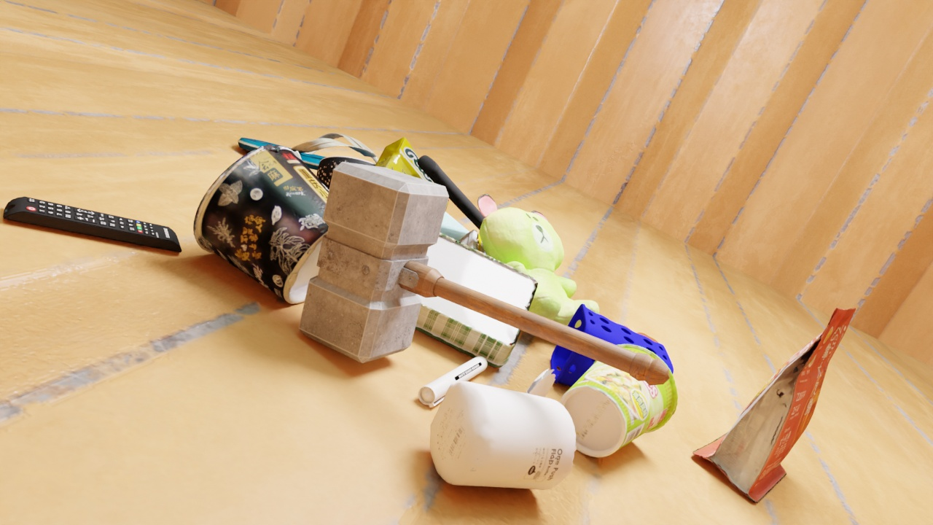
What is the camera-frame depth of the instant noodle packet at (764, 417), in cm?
75.8
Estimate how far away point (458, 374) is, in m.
0.645
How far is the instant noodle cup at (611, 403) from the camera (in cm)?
67.3
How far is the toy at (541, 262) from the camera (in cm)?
91.7
